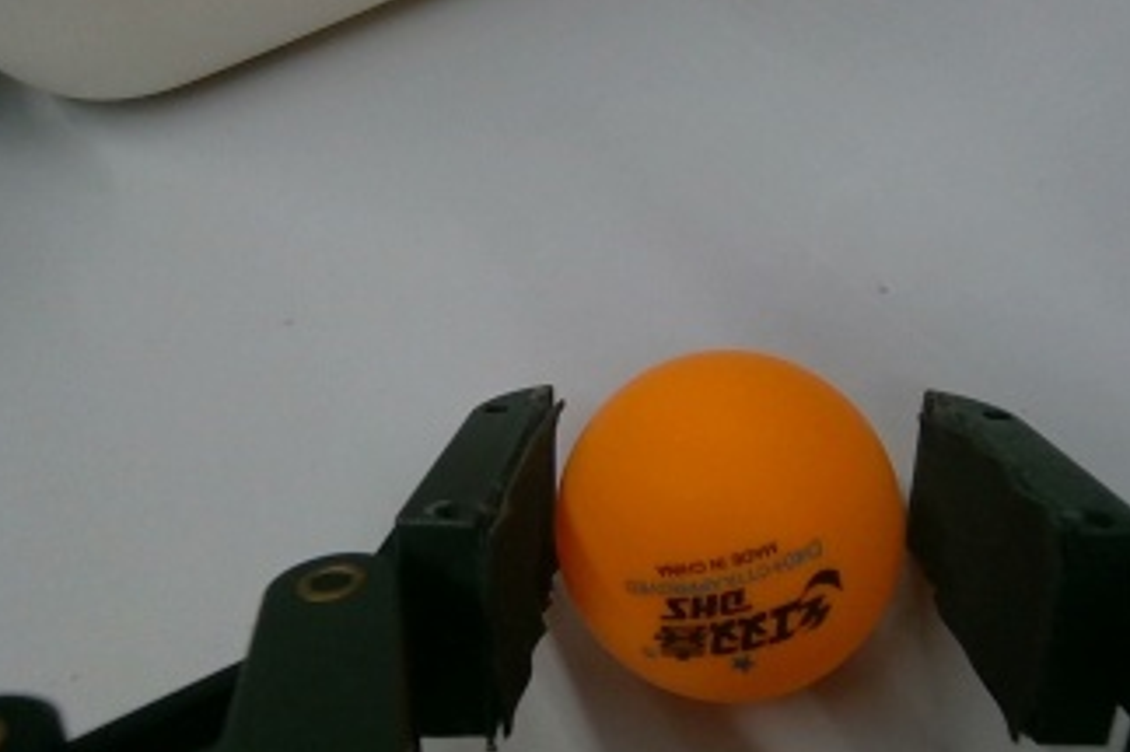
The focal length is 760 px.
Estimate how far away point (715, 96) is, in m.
0.163
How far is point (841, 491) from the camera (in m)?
0.076
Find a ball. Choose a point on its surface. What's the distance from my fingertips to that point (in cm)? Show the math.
Where the fingertips would meet: at (720, 432), depth ≈ 11.2 cm
Ball: at (729, 519), depth ≈ 7.3 cm
Forward = object depth - fingertip depth = 7.3 - 11.2 = -3.9 cm
Right of the fingertips ≈ -0.2 cm
Down from the fingertips ≈ 0.6 cm
Straight-line distance = sqrt(forward^2 + right^2 + down^2) = sqrt((-3.9)^2 + (-0.2)^2 + 0.6^2) = 4.0 cm
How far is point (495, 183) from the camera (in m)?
0.153
